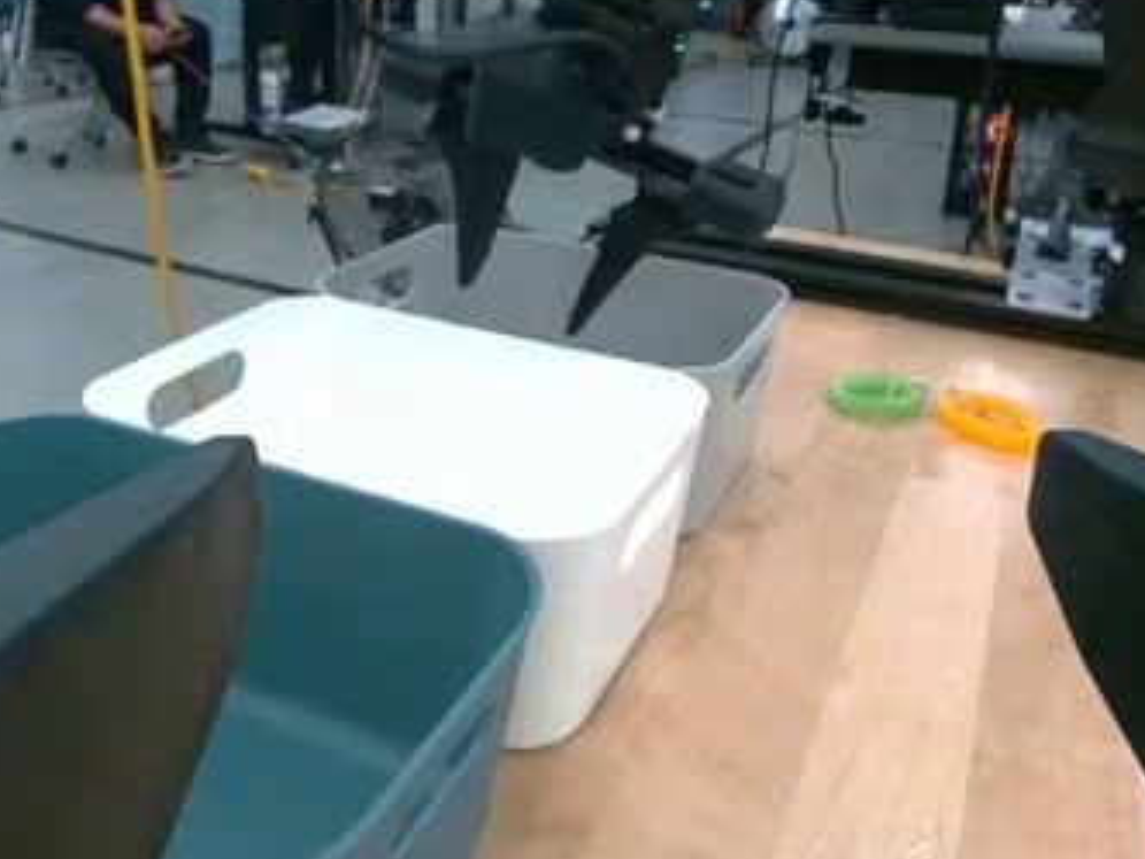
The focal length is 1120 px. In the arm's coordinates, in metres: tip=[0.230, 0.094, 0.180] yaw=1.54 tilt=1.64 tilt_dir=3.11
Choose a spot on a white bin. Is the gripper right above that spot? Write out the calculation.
White bin: pixel (519, 436)
Spot straight below the gripper: below the picture
Offset right in the picture: about -0.013 m
Offset up in the picture: about 0.316 m
Picture right, in the arm's axes = (cos(yaw), sin(yaw)) = (cos(1.54), sin(1.54)) = (0.031, 1.000)
Picture up, in the arm's axes = (-sin(yaw), cos(yaw)) = (-1.000, 0.031)
Move = offset right * picture right + offset up * picture up = -0.013 * (0.031, 1.000) + 0.316 * (-1.000, 0.031) = (-0.316, -0.003) m
Goal = tip + move = (0.230, 0.094) + (-0.316, -0.003) = (-0.086, 0.091) m
Length of the move = sqrt((-0.316)^2 + (-0.003)^2) = 0.316 m
Lined up (within 0.02 m)? 0.316 >= 0.02, so no
